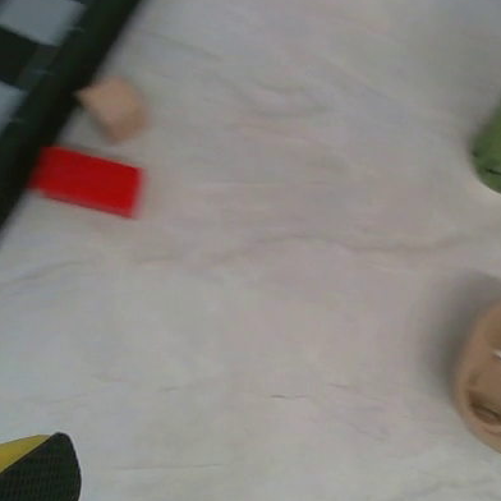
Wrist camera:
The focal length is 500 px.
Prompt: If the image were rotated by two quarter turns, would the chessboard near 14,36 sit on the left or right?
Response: right

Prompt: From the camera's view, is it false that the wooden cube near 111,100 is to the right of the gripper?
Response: yes

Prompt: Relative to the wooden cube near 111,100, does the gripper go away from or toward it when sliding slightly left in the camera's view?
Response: toward

